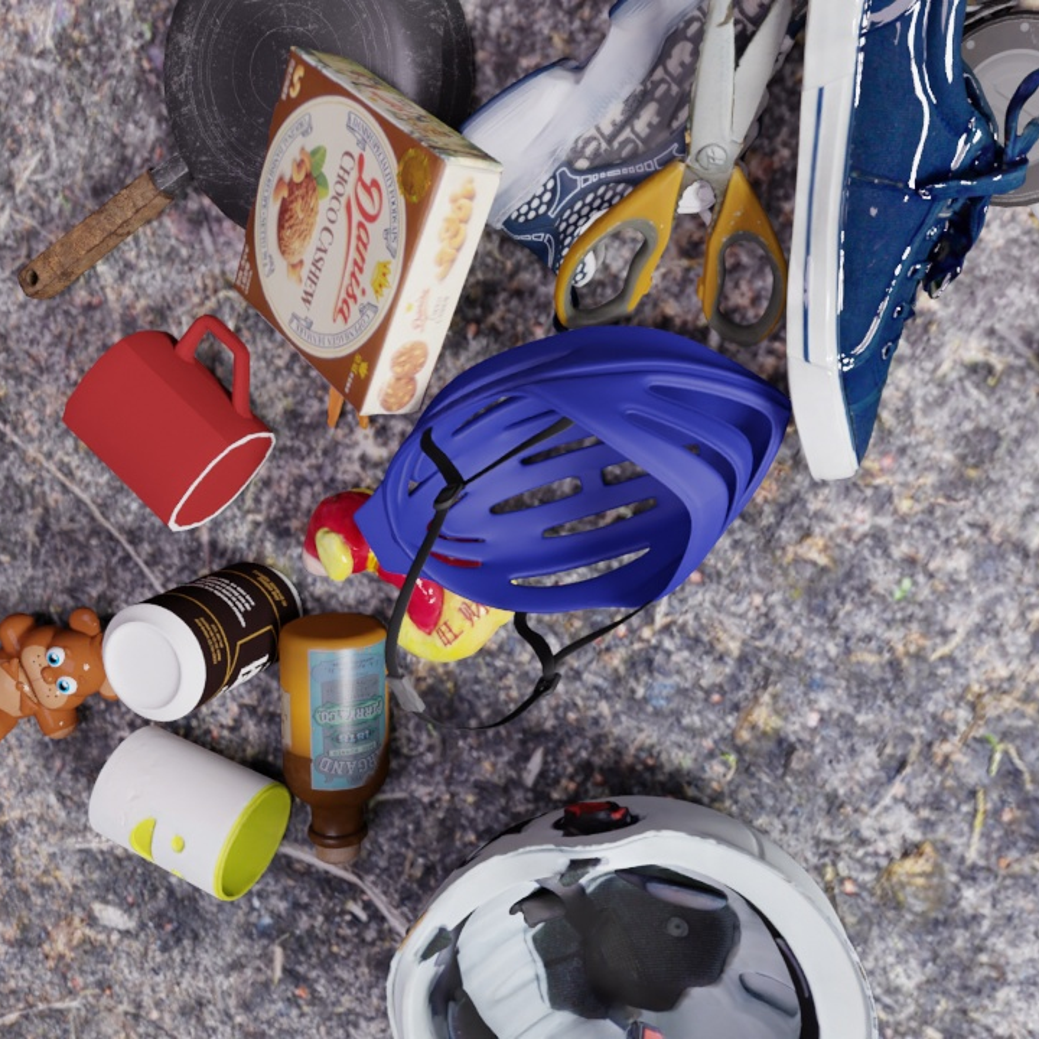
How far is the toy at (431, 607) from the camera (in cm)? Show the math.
Edge pixels: (314, 509), (478, 651)
Physical size ≈ 13.2 cm
Size in the image = √((478 - 314)² + (651 - 509)²) = 217 px
Focal length ≈ 1320 px
Depth = focal length · physical size / size in the image = 1320 · 13.2 / 217 = 80.3 cm
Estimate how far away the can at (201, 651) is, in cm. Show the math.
Edge pixels: (108, 682), (300, 602)
Physical size ≈ 12.9 cm
Size in the image = √((300 - 108)² + (682 - 602)²) = 208 px
Depth = focal length · physical size / size in the image = 1320 · 12.9 / 208 = 81.9 cm
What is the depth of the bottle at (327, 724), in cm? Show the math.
Edge pixels: (331, 613), (342, 865)
Physical size ≈ 16.2 cm
Size in the image = √((342 - 331)² + (865 - 613)²) = 252 px
Depth = focal length · physical size / size in the image = 1320 · 16.2 / 252 = 84.9 cm
